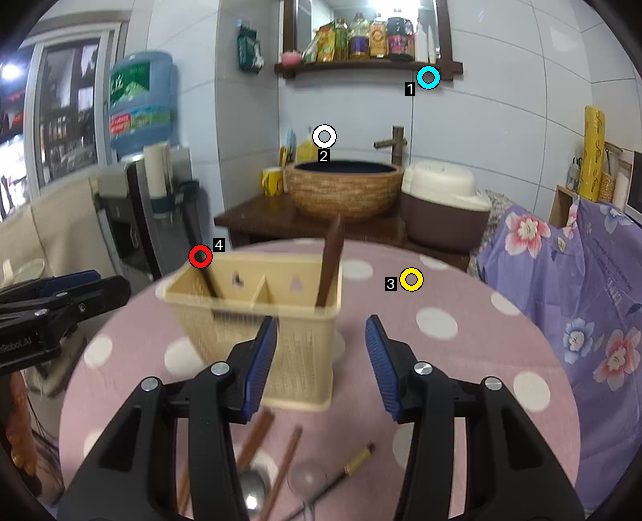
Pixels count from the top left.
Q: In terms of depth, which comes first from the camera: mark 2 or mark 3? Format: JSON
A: {"value": "mark 3"}
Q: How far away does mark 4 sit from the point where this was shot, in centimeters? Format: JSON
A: {"value_cm": 21.6}
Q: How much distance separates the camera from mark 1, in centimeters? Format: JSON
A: {"value_cm": 69.3}
